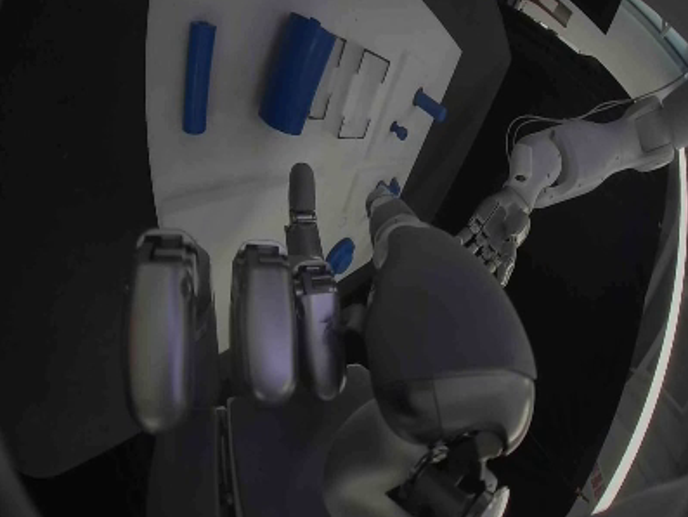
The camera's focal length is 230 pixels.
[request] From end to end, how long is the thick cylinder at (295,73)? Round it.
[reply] 6 cm
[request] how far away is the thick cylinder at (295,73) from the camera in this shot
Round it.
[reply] 13 cm
